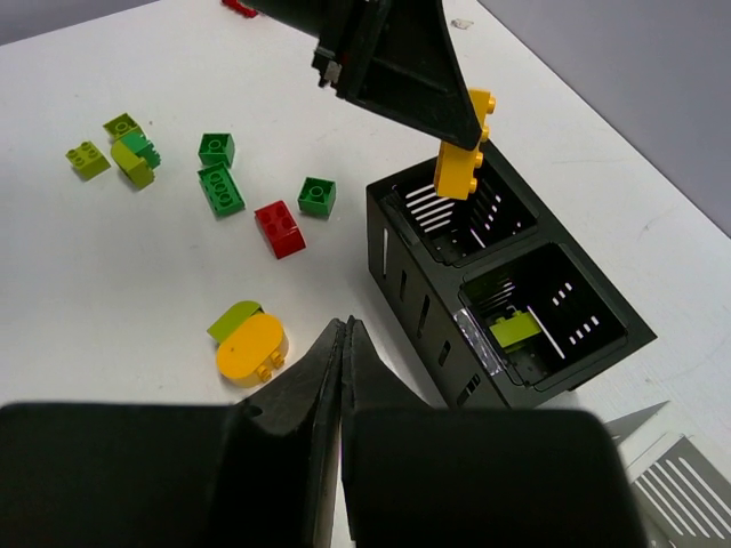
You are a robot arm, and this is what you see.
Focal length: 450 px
**Question:** Which is closest to the camera between the spot at pixel x=210, y=346 and the spot at pixel x=633, y=170?
**Answer:** spot at pixel x=210, y=346

**Question:** Estimate the distance that separates the spot at pixel x=70, y=268 and the spot at pixel x=683, y=344. (Unit: cm) Digits only.
**Answer:** 60

**Question:** Depth reading at the spot at pixel x=684, y=333 (cm)? Digits only.
**Answer:** 41

**Question:** what is distance of the spot at pixel x=70, y=268 to the camera
(Unit: cm) Digits only.
**Answer:** 45

